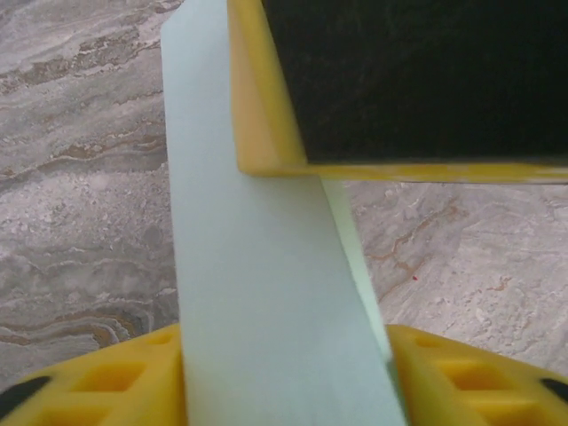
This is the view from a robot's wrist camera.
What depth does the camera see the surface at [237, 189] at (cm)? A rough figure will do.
The depth is 8cm.
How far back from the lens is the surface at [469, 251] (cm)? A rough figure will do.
The camera is 20cm from the surface at [469, 251].
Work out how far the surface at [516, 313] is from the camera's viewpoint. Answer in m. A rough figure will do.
Approximately 0.18m.
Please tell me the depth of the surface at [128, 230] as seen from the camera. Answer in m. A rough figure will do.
Its depth is about 0.20m.
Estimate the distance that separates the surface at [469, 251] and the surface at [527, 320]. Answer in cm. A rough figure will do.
Just about 4cm.
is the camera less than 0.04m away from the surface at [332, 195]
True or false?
False.
